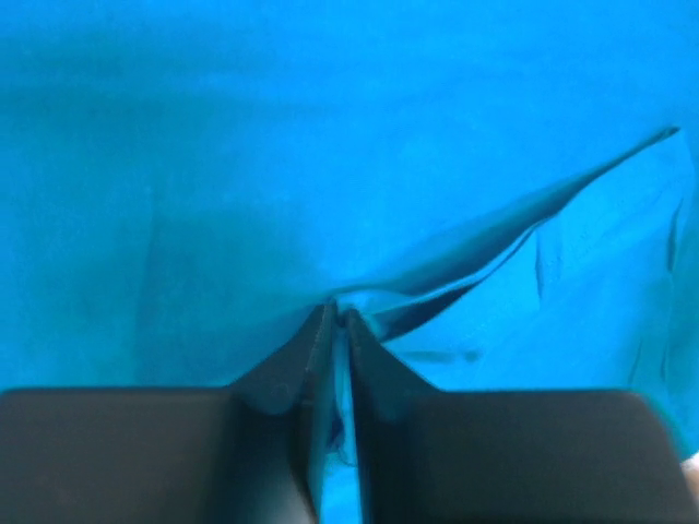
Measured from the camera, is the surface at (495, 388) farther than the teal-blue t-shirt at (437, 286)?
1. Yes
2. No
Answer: 1. Yes
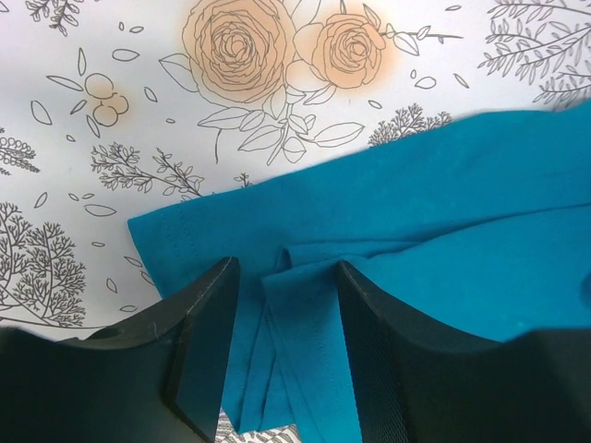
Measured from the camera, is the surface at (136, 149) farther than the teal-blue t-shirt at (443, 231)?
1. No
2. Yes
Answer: 1. No
